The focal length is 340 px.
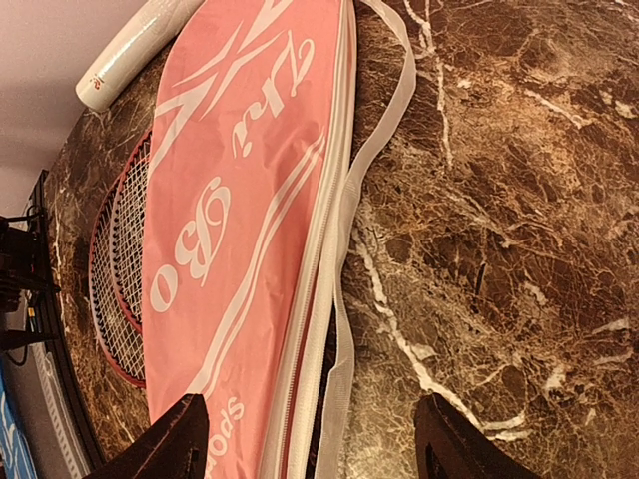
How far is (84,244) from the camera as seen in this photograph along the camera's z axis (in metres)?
0.37

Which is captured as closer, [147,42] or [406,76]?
[406,76]

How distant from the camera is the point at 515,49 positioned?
0.18m

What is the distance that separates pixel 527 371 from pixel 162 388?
23.4 centimetres

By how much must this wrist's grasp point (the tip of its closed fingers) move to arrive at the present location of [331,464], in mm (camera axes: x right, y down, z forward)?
(13, 83, 82)

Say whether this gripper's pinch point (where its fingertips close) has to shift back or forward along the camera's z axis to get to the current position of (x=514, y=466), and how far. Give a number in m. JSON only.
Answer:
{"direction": "back", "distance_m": 0.041}

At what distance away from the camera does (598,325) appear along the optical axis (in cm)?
12.8

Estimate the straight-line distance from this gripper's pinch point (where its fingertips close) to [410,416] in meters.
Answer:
0.10

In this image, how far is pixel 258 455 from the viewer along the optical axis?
166 millimetres

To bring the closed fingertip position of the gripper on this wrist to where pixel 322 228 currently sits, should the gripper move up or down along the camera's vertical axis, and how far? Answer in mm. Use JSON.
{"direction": "up", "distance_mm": 59}

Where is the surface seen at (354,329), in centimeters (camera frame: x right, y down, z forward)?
(2.6, 5.2, 19.2)

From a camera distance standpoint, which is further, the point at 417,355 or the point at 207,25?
the point at 207,25

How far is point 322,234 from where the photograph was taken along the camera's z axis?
0.20 metres

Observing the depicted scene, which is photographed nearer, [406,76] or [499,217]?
[499,217]

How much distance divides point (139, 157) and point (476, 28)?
1.115ft

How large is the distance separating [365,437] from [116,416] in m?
0.26

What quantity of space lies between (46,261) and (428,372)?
555 millimetres

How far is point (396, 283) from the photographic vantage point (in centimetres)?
18.6

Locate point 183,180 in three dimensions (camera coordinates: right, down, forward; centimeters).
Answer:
(-10.4, -4.9, 26.4)

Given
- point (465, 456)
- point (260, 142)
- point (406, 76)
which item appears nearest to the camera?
point (465, 456)

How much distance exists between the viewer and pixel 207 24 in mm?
326

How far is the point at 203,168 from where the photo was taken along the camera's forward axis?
26.4 centimetres

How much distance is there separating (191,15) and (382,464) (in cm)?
50.5

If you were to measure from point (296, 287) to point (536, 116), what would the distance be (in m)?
0.18

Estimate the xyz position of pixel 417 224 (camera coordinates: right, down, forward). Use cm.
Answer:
(6.1, -0.9, 18.8)

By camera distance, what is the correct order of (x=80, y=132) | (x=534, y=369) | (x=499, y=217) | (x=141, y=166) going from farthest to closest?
(x=80, y=132) → (x=141, y=166) → (x=499, y=217) → (x=534, y=369)

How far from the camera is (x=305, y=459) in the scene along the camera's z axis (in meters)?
0.17
